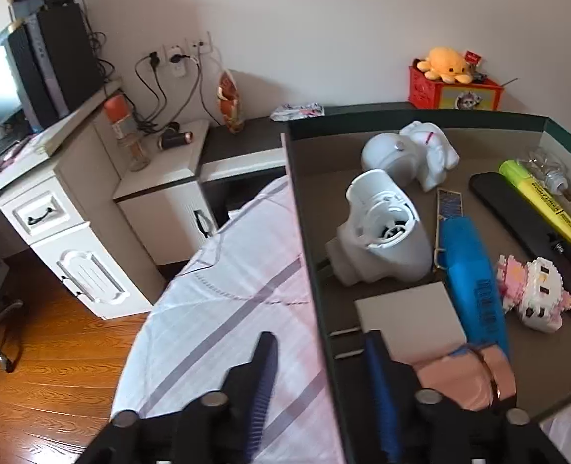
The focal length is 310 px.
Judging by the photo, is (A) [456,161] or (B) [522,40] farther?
(B) [522,40]

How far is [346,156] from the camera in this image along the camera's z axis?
0.25 metres

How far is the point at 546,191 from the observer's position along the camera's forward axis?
0.20m

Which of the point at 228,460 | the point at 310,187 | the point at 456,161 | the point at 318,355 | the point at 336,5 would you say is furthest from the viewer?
the point at 336,5

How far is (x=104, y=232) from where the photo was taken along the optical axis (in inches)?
32.00

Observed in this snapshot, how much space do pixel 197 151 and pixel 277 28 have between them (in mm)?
523

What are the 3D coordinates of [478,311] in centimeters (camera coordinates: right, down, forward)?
(9.7, 3.8, 12.7)

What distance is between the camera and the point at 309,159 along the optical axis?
0.815 ft

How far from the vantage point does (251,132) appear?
1047 millimetres

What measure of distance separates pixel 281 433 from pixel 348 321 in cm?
6.9

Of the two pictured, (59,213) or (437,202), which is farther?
(59,213)

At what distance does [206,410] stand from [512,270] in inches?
6.66

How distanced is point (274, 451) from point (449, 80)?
1134mm

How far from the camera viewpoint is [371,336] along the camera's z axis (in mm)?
109

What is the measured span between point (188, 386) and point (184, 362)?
0.02 metres

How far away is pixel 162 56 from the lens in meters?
0.93

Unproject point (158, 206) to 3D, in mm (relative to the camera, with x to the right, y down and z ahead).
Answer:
(-410, -87, 925)

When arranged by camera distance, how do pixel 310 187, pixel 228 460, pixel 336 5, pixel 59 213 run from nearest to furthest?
pixel 228 460 → pixel 310 187 → pixel 59 213 → pixel 336 5

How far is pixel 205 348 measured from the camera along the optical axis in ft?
0.54

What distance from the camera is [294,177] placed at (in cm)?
17.5

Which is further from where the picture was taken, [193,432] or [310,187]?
[310,187]

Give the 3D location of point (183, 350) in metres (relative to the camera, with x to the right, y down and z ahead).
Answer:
(-0.062, 0.069, 0.166)

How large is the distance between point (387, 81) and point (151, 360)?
1243 mm
